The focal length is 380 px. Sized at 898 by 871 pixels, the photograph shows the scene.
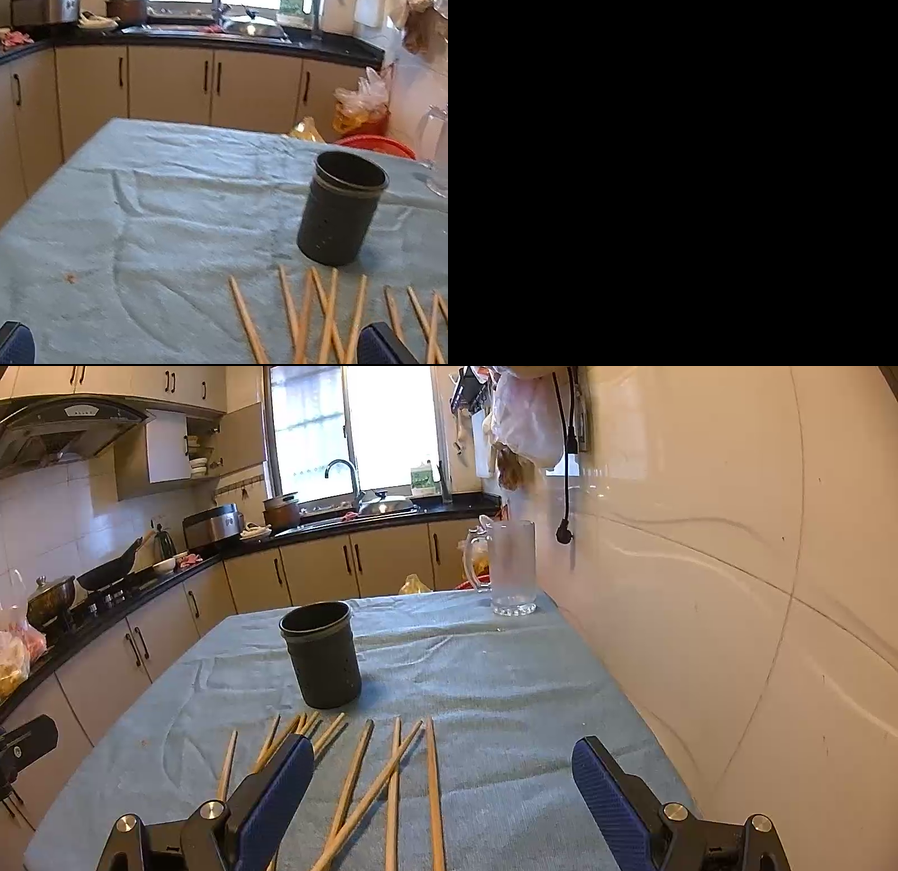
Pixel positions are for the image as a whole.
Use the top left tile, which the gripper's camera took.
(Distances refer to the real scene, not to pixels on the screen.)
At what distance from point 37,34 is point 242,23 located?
947 millimetres

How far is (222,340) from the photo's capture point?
0.294 metres

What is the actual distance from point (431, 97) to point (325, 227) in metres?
0.900

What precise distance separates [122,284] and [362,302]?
230 mm

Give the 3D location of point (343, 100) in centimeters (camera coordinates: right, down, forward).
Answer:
(46.0, -31.5, 140.7)

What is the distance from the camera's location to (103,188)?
48.8 cm

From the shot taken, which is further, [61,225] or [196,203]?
[196,203]

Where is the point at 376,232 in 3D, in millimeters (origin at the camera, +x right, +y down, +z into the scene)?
(197, 62, 464)

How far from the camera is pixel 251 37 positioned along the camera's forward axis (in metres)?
1.586

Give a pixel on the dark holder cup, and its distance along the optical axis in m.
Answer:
(343, 217), 0.368 m

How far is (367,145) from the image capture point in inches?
43.89

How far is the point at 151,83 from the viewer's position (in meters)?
1.621

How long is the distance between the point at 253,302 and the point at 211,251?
8.0cm

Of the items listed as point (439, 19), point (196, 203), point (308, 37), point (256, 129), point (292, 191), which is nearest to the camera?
point (196, 203)

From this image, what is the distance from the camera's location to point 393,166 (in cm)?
66.3

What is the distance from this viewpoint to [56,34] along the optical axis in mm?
1553

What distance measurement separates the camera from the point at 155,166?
0.562 m
